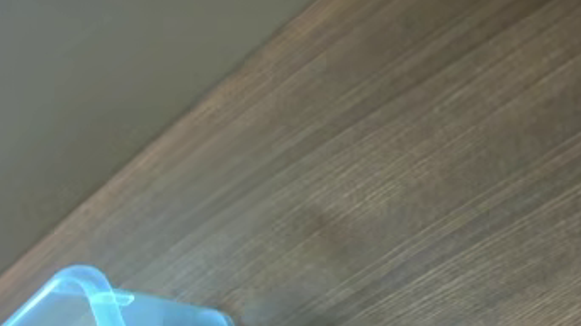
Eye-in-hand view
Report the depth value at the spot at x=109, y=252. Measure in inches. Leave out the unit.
20.3
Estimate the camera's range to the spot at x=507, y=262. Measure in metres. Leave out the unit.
0.334
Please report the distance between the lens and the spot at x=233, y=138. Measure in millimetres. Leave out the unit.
477
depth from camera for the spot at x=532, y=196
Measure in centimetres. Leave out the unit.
33.7
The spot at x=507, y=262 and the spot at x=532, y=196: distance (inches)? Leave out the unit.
1.8
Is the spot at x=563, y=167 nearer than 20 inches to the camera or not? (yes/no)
Yes.
